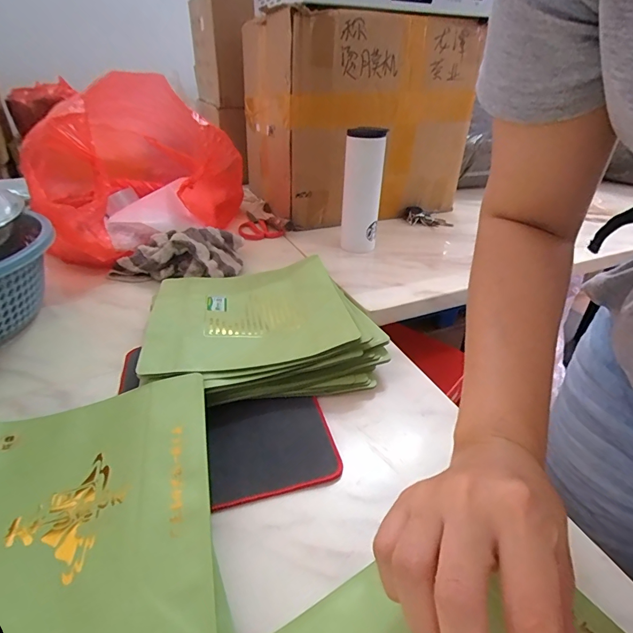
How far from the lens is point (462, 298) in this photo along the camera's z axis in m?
0.65

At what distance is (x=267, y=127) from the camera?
851mm

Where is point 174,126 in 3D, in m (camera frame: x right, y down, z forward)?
(-0.331, -0.446, 0.904)

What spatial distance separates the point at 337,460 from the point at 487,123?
103.5cm

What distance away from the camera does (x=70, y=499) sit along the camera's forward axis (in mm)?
310

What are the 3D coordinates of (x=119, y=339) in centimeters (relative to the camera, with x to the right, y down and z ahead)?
(-26.3, 3.0, 52.4)

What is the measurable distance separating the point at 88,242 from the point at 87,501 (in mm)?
464

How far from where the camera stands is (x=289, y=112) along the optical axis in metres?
0.73

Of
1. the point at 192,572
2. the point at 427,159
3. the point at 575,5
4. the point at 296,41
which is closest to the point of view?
the point at 575,5

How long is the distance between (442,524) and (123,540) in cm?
22.9

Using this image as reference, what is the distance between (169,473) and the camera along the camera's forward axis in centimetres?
31.6

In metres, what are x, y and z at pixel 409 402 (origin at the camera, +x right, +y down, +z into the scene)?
(0.101, 0.092, 0.432)

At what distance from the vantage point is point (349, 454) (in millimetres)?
379

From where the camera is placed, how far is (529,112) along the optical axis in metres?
0.24

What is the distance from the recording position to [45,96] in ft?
6.90

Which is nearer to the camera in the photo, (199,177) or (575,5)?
(575,5)

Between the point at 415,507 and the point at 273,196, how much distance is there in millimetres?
877

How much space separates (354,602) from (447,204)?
0.92 m

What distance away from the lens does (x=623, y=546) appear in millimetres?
407

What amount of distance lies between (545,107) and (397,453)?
30.4 cm

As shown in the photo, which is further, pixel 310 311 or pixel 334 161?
pixel 334 161

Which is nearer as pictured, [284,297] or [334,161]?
[284,297]

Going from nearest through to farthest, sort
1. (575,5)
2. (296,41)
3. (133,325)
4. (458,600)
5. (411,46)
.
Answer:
1. (458,600)
2. (575,5)
3. (133,325)
4. (296,41)
5. (411,46)
